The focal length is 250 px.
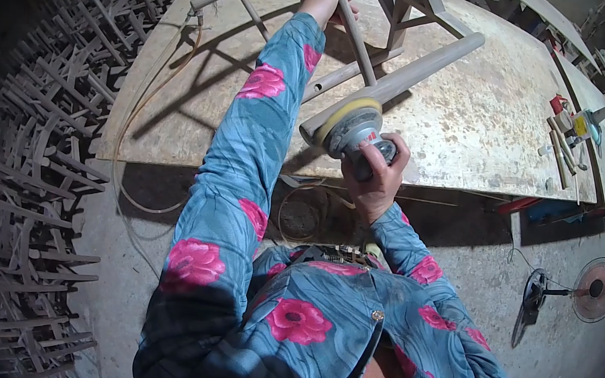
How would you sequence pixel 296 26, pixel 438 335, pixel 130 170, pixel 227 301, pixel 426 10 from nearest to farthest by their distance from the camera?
1. pixel 227 301
2. pixel 438 335
3. pixel 296 26
4. pixel 426 10
5. pixel 130 170

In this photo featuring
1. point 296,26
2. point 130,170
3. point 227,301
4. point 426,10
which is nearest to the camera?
point 227,301

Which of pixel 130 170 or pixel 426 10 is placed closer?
pixel 426 10

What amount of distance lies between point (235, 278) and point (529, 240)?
214.0cm

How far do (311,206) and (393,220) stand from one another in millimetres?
994

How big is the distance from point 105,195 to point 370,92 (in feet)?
5.78

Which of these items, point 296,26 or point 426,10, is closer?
point 296,26

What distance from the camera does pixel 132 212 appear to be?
129.6 centimetres

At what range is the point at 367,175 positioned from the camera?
32.3cm

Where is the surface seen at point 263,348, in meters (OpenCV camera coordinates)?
(-0.030, 0.114, 0.149)

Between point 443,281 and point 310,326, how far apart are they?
262 mm

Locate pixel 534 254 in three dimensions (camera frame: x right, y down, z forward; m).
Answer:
(1.768, 0.532, 1.205)

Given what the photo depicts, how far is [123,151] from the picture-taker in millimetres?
623

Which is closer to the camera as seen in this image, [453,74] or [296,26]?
[296,26]

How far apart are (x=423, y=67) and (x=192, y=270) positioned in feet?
1.54

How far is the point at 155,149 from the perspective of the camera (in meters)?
0.62

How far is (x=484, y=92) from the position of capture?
699 mm

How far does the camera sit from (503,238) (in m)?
1.28

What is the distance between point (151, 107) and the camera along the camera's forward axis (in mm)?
666

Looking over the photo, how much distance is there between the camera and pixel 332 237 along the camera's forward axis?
1.31 meters

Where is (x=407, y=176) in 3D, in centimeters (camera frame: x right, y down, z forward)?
(28.3, -3.3, 62.4)

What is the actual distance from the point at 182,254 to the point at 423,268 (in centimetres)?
33.8

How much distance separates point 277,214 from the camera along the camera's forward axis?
1236mm
